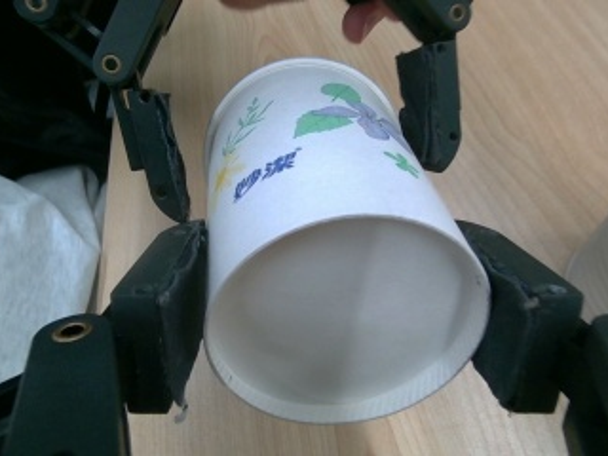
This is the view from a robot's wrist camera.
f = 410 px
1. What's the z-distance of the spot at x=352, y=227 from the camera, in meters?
0.067
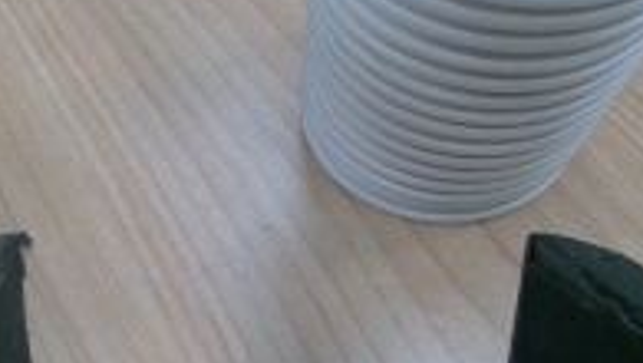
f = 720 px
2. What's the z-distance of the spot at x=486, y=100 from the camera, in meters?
0.143
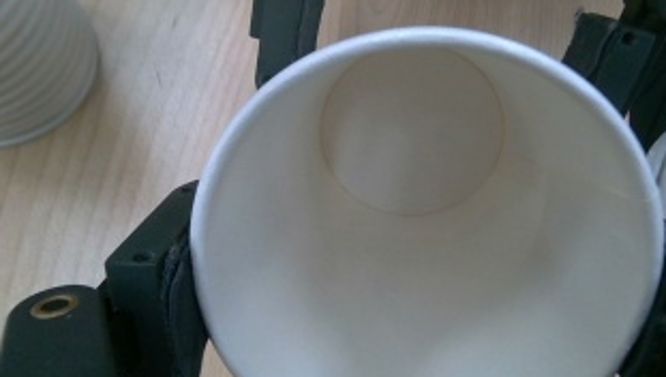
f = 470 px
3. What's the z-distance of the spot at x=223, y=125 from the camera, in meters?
0.183
